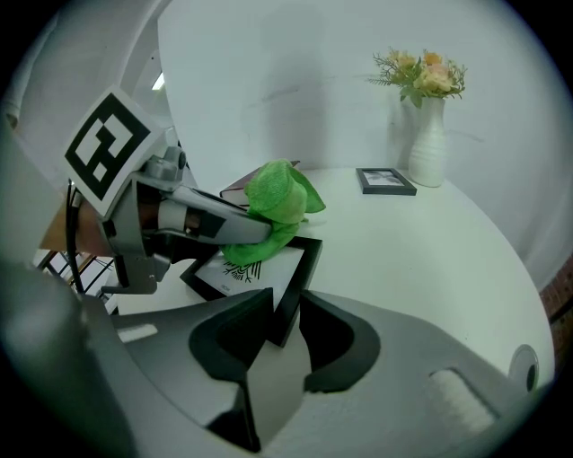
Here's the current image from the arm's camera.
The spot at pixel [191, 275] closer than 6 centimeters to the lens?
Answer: No
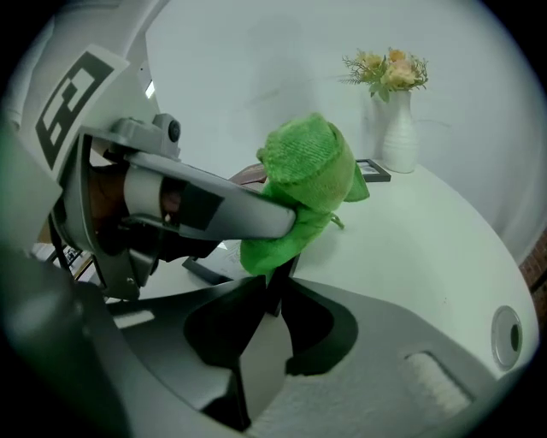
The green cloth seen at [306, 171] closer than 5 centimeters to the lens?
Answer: No
